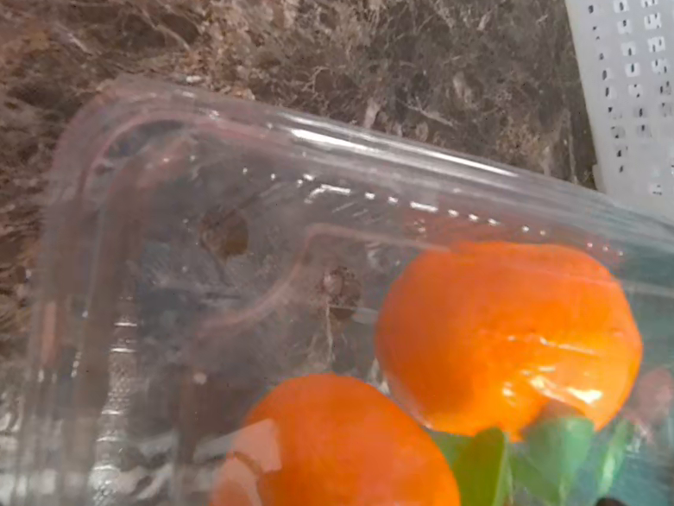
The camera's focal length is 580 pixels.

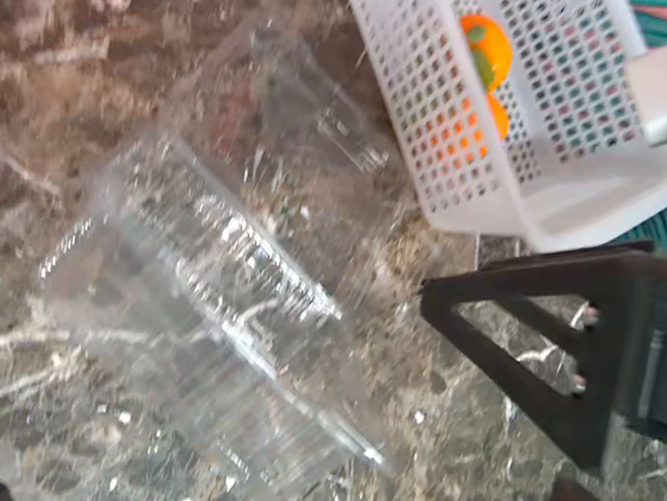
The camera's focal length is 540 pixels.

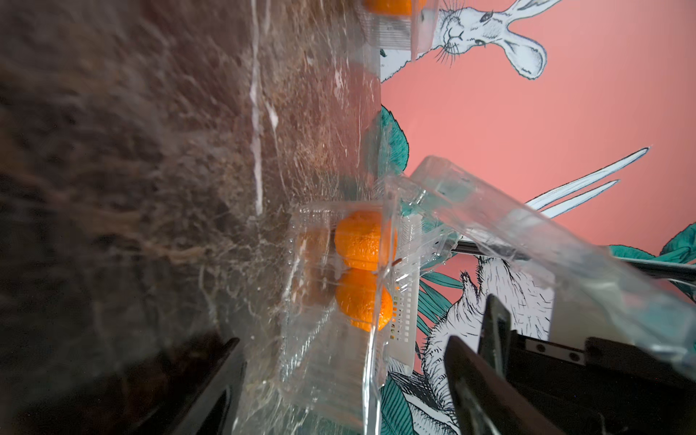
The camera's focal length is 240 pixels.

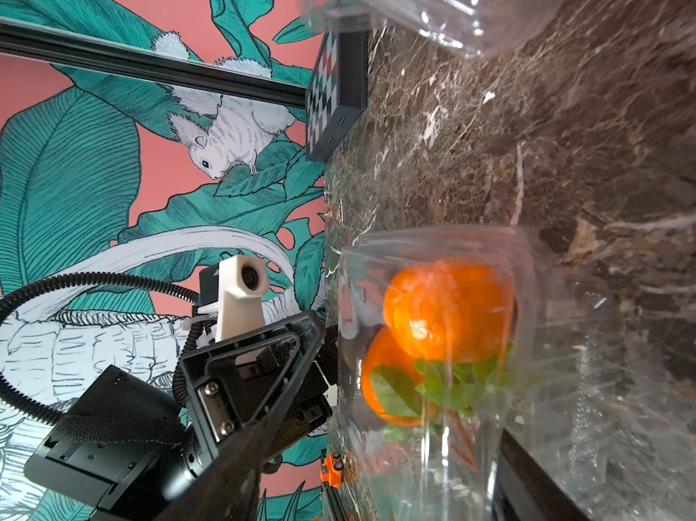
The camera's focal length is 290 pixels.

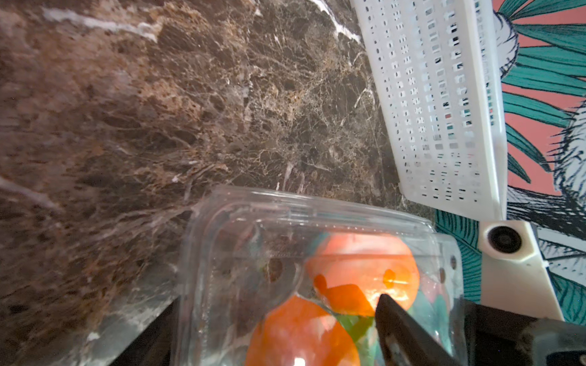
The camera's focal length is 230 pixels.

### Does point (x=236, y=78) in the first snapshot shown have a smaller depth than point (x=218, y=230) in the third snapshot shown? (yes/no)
No.

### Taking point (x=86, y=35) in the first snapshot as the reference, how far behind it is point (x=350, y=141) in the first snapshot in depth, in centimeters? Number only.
6.8

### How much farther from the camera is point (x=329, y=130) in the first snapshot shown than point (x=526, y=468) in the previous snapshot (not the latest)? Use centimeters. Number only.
13.1

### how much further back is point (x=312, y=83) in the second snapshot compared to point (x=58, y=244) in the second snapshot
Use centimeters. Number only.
13.0

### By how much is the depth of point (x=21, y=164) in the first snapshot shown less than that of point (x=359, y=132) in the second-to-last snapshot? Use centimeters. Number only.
27.9

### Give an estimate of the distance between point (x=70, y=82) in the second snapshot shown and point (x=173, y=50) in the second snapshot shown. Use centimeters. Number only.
7.3

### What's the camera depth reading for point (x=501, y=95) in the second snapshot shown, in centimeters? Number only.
54.0

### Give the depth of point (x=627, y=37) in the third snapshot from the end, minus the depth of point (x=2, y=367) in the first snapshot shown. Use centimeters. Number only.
24.1

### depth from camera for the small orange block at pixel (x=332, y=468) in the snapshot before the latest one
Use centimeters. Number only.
47.0

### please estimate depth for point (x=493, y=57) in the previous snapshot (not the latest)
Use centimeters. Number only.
17.4

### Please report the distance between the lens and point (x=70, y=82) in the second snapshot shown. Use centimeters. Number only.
29.1

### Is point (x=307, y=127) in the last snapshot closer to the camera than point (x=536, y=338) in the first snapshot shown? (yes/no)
No.

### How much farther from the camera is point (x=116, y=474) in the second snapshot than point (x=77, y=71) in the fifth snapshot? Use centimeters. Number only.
18.1

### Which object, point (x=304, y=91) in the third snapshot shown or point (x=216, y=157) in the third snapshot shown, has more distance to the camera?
point (x=304, y=91) in the third snapshot shown

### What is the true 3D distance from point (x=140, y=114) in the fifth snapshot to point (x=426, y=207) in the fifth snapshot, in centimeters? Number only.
45.4

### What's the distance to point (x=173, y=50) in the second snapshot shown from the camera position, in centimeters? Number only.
33.6

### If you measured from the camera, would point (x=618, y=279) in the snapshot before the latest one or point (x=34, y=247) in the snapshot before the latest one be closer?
point (x=618, y=279) in the snapshot before the latest one

